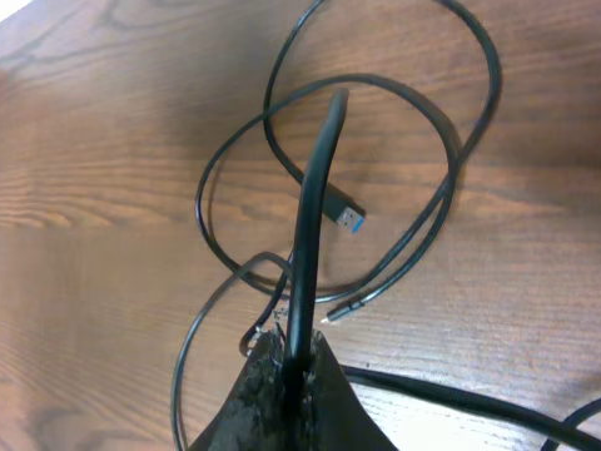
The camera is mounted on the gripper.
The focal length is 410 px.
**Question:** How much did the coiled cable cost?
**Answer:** I can't tell its price from the photo.

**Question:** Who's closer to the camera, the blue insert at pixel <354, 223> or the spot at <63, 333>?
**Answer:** blue insert at pixel <354, 223>

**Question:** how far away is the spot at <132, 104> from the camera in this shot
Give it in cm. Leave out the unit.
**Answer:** 41.2

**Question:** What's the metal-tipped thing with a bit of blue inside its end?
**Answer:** A USB plug.

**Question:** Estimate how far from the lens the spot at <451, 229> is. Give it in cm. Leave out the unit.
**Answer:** 23.3

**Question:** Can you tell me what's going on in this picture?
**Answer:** Dark cables lie looped on a brown wood-grain surface, with a slim, curved black gripper part reaching over them.

